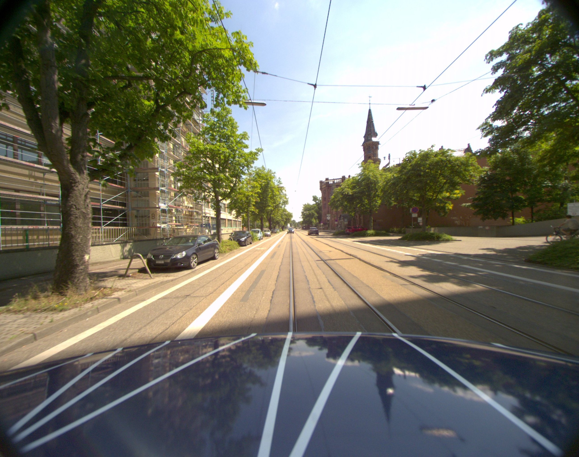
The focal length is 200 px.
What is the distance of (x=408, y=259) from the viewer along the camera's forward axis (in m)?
9.68

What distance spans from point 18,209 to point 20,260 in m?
11.8

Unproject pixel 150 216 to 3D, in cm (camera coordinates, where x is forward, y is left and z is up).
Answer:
(2208, 1519, 160)

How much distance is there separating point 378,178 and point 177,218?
90.2 ft

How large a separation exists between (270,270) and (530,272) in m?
8.65

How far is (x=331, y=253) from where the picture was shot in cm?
1243

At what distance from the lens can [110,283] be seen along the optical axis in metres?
6.71

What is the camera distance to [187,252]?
842 cm

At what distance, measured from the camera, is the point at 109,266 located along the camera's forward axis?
962 cm

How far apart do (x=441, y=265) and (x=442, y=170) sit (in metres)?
11.4

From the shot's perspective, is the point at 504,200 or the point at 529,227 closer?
the point at 529,227

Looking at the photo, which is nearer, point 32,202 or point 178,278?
point 178,278

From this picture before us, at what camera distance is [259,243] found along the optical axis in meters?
23.8

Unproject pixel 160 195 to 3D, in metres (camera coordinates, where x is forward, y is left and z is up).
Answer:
(22.17, 14.15, 3.88)

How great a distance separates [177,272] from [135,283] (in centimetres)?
181

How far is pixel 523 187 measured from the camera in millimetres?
22987

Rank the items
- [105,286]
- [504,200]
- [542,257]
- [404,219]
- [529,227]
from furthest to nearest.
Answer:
[404,219] → [504,200] → [529,227] → [542,257] → [105,286]

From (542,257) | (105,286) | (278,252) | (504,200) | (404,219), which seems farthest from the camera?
(404,219)

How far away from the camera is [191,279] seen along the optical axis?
7.53m

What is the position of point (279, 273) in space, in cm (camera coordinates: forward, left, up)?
(733, 41, -154)

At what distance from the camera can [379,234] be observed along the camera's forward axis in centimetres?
2936

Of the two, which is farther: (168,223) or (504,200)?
(504,200)

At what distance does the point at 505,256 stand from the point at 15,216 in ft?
109
